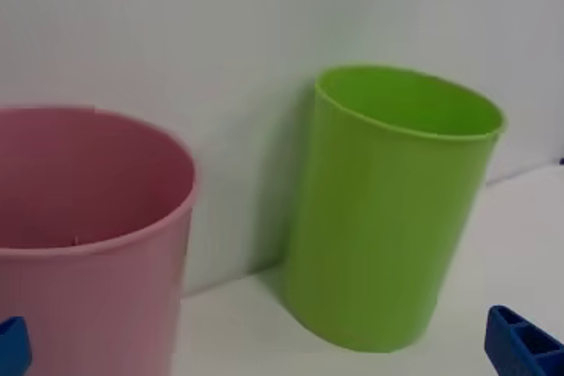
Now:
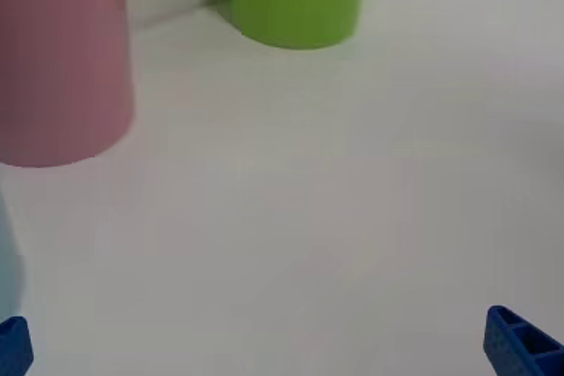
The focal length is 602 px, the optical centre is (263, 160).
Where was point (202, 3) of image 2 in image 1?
[249, 268]
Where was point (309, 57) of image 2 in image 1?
[375, 362]
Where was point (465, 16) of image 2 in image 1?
[550, 313]
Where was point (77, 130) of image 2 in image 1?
out of view
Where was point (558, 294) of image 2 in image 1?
out of view
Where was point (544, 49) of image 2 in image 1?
out of view
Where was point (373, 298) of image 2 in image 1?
out of view
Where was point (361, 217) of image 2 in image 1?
out of view
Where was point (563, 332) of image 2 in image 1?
out of view
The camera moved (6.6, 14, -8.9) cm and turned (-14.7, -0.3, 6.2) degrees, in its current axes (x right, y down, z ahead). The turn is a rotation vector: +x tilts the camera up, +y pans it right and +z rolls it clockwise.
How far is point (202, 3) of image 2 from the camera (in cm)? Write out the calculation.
In image 1: (249, 268)
Lens distortion: small
Corrected for the turn = (249, 268) rotated by (14.7, 0.3, -6.2) degrees = (256, 113)
Disparity in y = 113 − 3 = 110 px
Pixels from centre = 113 − 160 = -47 px
Depth = (focal length × move down − pixels from centre × move ahead) ÷ disparity = (602 × 14 − (-47) × (-8.9)) ÷ 110 = (8428 − 418.3) ÷ 110 = 8009.7 ÷ 110 = 72.8 cm
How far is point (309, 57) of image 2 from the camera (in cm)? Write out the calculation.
In image 1: (375, 362)
Lens distortion: small
Corrected for the turn = (375, 362) rotated by (14.7, 0.3, -6.2) degrees = (385, 188)
Disparity in y = 188 − 57 = 131 px
Pixels from centre = 188 − 160 = 28 px
Depth = (focal length × move down − pixels from centre × move ahead) ÷ disparity = (602 × 14 − 28 × (-8.9)) ÷ 131 = (8428 − (-249.2)) ÷ 131 = 8677.2 ÷ 131 = 66.2 cm
